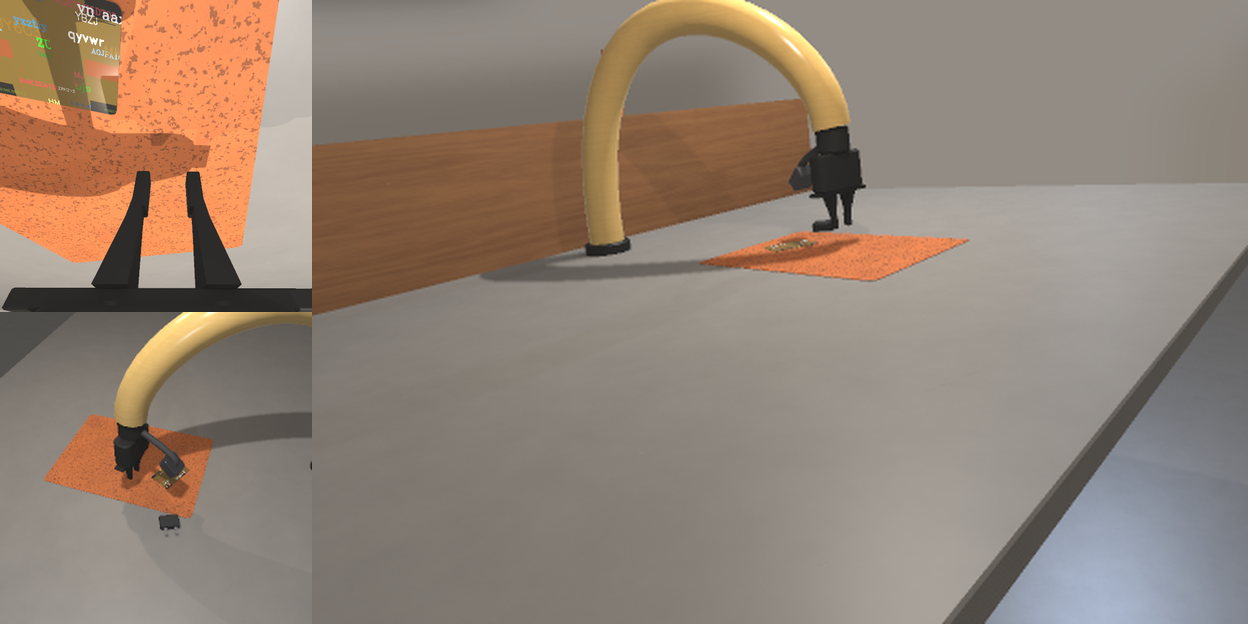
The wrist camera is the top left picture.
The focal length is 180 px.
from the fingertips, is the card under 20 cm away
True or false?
True
